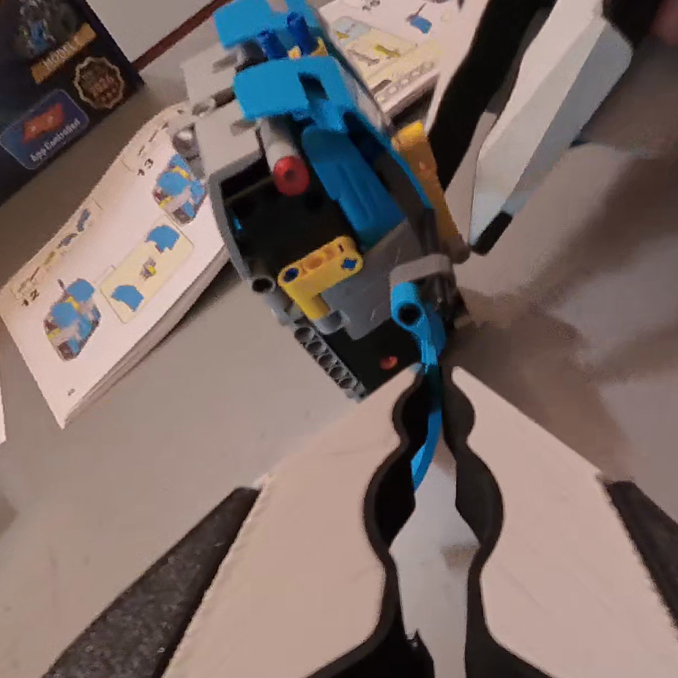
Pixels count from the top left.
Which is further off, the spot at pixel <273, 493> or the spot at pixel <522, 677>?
The spot at pixel <273, 493>

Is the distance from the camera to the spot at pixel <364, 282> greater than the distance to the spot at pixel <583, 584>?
Yes

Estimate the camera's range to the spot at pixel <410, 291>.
Around 5.5 inches

